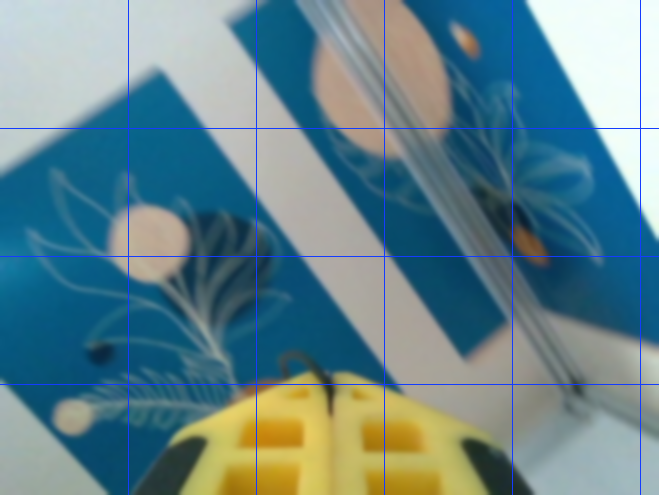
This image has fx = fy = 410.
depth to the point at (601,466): 19.9 inches
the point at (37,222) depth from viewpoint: 20.6 inches
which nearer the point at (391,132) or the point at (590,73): The point at (590,73)
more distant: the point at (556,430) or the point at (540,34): The point at (556,430)
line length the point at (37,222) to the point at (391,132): 19.5 inches
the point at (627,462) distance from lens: 19.4 inches
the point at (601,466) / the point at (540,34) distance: 20.2 inches
